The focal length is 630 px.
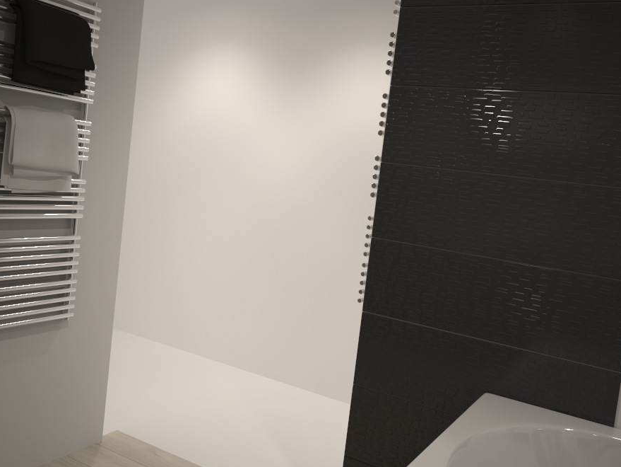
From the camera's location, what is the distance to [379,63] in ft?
11.7

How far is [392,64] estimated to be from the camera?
232cm

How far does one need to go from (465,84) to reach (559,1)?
38 cm

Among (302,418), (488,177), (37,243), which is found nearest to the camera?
(488,177)

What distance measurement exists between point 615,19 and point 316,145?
2.12 m

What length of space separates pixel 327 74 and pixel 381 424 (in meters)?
2.19

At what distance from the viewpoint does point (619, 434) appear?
1.87m

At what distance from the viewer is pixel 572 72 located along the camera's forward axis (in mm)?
1945

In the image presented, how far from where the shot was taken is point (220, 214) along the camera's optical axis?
165 inches

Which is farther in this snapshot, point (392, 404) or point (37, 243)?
point (37, 243)

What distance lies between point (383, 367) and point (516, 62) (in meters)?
1.16

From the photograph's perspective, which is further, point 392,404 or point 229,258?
point 229,258

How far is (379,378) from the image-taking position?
232 cm

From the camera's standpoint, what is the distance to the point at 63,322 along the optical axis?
8.64ft

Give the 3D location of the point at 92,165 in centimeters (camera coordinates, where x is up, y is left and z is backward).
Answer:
(29, 91, -263)

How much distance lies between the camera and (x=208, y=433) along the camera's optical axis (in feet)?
10.3

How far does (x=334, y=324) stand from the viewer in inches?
149

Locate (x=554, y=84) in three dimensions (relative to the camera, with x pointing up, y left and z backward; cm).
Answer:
(48, -78, -197)

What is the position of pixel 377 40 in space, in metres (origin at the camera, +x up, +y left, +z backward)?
(1.11, -0.39, -3.57)

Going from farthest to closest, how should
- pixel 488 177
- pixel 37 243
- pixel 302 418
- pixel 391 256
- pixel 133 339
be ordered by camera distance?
1. pixel 133 339
2. pixel 302 418
3. pixel 37 243
4. pixel 391 256
5. pixel 488 177

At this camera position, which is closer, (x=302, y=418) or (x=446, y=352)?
(x=446, y=352)

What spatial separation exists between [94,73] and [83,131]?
238 mm

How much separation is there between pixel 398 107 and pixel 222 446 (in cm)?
181
